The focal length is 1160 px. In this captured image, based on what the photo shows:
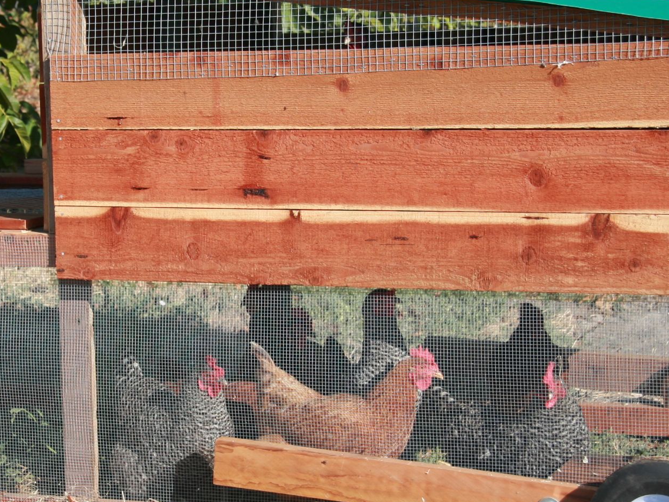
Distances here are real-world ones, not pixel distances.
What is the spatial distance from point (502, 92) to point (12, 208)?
5.32 ft

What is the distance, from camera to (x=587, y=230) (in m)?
2.84

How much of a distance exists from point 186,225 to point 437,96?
28.6 inches

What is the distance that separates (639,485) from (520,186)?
29.3 inches

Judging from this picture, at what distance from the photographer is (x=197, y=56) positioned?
9.75ft

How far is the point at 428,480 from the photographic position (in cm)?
297

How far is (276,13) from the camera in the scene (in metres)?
3.43

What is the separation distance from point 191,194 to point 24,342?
0.66 meters

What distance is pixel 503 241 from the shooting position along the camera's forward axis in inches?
113

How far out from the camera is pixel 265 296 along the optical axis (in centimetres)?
314

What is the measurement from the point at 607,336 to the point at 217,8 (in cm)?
146

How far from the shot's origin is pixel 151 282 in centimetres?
313

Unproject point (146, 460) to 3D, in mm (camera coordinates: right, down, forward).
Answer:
(-528, 591, 3244)

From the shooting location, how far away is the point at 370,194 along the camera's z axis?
2935 mm

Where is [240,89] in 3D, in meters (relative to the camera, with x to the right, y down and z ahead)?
(-0.24, -0.41, 2.96)

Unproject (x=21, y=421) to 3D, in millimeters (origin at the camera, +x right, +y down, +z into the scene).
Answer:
(-888, 486, 3242)

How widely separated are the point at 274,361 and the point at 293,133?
682mm

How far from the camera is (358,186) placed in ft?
9.64
